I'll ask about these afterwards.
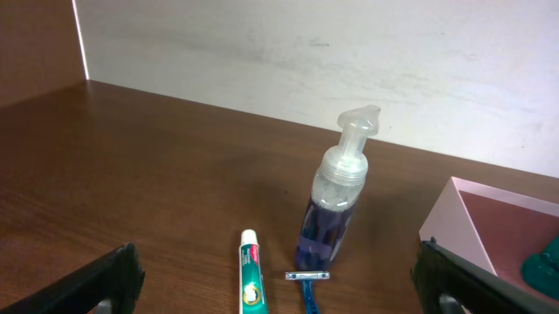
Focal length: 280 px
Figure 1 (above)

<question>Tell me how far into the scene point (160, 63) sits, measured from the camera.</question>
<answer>About 0.619 meters.</answer>
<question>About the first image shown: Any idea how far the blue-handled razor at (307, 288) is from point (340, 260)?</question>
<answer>About 0.061 meters.</answer>
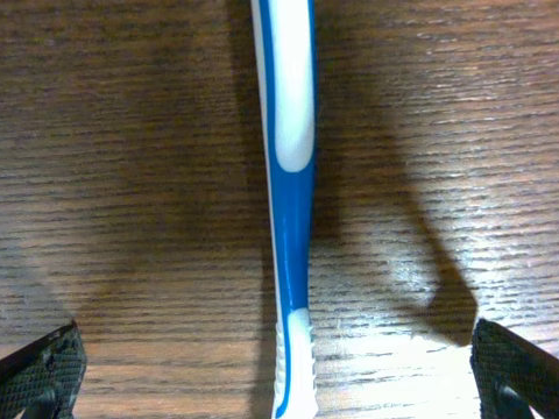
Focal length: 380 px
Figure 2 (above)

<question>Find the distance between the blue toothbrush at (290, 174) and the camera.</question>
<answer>Roughly 0.074 meters from the viewpoint.</answer>
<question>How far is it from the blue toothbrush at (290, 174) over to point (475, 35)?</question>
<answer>Around 0.046 meters, point to point.</answer>
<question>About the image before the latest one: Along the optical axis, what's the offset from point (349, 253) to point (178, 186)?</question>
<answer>Depth difference is 0.059 meters.</answer>
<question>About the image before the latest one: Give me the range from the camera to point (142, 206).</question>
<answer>Somewhere near 0.348 meters.</answer>
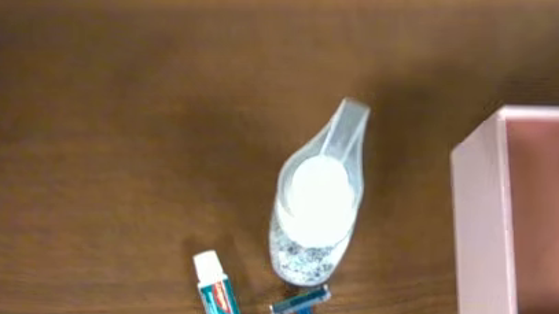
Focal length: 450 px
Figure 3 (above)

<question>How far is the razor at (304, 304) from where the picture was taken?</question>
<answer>Looks like 0.318 meters.</answer>
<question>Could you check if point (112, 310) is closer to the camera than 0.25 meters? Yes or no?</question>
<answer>No</answer>
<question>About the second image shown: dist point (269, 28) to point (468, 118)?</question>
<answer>0.046 meters</answer>
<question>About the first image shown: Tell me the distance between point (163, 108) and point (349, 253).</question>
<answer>Close to 0.474 meters.</answer>
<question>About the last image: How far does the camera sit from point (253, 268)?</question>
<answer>Depth: 0.348 meters.</answer>
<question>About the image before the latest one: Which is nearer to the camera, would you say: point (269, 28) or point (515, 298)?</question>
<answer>Point (269, 28).</answer>
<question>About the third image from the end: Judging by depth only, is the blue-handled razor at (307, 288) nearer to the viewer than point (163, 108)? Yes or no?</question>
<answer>Yes</answer>
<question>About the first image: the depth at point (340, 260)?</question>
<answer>I'd say 0.322 meters.</answer>
